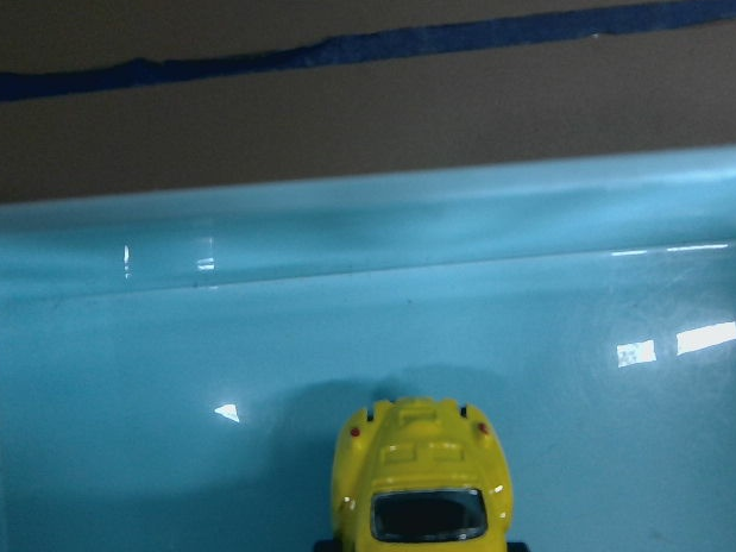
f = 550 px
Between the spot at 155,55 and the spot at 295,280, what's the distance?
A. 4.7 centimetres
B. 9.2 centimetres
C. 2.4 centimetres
B. 9.2 centimetres

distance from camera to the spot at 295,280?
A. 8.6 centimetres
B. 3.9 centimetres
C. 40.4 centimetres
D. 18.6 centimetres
D. 18.6 centimetres

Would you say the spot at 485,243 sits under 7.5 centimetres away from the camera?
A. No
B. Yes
A. No

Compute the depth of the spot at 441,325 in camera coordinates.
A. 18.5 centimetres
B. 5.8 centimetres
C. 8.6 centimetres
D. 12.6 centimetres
A. 18.5 centimetres

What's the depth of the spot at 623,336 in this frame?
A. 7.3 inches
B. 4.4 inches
A. 7.3 inches

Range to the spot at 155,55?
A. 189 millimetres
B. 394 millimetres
A. 189 millimetres

